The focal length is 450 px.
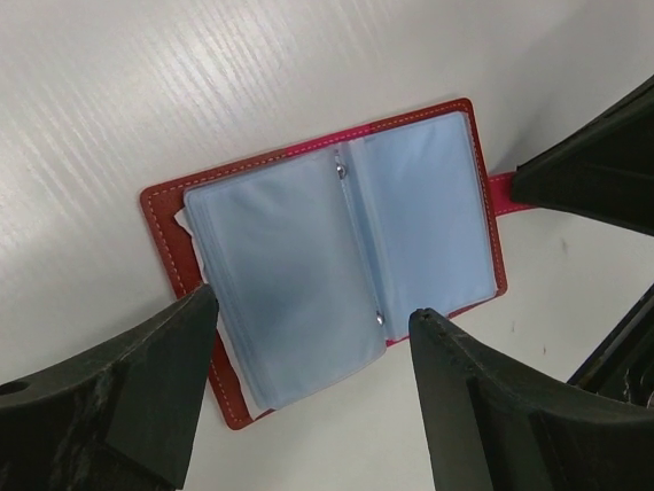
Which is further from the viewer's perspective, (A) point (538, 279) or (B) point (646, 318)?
(B) point (646, 318)

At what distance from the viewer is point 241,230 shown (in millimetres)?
173

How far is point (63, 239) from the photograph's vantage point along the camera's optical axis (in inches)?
5.99

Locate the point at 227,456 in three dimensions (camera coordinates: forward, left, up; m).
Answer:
(0.187, 0.042, -0.089)

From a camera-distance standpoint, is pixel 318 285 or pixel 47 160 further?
pixel 318 285

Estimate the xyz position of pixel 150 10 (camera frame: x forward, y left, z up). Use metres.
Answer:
(0.158, 0.061, 0.081)

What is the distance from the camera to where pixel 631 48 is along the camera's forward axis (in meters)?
0.29

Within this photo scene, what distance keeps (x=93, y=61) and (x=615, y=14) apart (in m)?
0.29

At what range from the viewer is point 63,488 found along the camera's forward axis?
0.07 metres

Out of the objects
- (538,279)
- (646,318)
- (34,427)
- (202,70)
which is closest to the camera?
(34,427)

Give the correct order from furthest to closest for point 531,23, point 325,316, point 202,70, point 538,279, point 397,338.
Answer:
point 538,279, point 531,23, point 397,338, point 325,316, point 202,70

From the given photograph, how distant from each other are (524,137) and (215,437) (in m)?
0.22

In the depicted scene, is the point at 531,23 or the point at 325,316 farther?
the point at 531,23

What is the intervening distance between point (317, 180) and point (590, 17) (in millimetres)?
208

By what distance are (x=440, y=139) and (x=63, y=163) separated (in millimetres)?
157

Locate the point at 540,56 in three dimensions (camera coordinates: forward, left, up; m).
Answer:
(0.250, -0.119, 0.105)

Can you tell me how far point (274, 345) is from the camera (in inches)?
7.14

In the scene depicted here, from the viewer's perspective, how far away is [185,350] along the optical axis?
12.5cm

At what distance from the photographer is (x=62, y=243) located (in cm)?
15.2

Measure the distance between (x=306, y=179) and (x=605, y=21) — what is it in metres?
0.23

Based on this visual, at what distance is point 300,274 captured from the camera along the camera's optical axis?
184 mm

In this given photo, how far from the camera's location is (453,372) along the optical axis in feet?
0.34

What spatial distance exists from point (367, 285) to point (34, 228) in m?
0.13
